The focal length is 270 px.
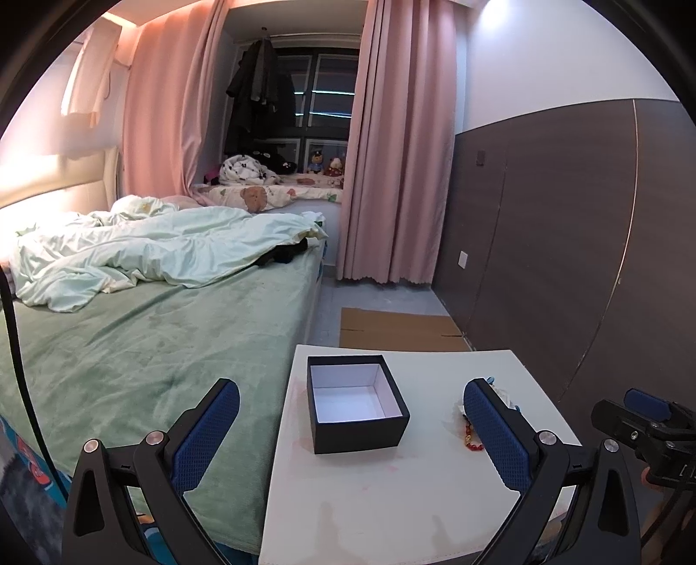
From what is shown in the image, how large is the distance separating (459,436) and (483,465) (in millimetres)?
58

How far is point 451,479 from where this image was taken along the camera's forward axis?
0.246m

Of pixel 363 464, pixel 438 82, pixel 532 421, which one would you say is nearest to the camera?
pixel 363 464

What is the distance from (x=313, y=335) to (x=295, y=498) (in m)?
1.091

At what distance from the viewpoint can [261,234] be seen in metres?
0.855

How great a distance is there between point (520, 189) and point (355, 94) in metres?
1.164

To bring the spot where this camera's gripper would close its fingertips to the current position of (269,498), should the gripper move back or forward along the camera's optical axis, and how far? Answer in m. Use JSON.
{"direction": "forward", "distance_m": 0.079}

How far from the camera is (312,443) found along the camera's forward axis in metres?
0.287

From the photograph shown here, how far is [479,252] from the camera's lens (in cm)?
129.1

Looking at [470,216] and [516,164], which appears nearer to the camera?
[516,164]

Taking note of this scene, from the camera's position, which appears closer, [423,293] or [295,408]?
[295,408]

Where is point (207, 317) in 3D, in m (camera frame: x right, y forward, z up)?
(-0.299, 0.507, -0.030)

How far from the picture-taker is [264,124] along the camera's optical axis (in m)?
2.159

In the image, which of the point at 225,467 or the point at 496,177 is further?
the point at 496,177

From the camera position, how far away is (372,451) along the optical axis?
0.929 feet

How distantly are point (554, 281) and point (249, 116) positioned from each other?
2325 mm

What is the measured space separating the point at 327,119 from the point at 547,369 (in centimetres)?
276.3

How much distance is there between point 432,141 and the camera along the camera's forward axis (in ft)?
4.801

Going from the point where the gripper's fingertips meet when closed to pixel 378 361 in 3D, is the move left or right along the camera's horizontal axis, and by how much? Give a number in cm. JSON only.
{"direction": "right", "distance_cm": 4.0}

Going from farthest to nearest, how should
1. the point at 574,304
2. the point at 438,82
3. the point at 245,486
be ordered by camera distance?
the point at 438,82 → the point at 574,304 → the point at 245,486

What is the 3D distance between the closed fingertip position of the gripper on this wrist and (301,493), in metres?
0.192

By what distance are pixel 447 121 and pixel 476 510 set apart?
6.376 feet

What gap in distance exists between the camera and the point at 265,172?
6.760 feet

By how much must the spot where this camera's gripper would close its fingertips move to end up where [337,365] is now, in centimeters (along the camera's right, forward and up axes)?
(-1.7, 22.9, -5.2)

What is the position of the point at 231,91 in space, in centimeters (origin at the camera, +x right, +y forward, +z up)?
(-93.0, 145.1, 165.9)

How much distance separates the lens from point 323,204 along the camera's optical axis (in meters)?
1.741

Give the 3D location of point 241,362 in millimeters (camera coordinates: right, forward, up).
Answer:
(-175, 402, -97)
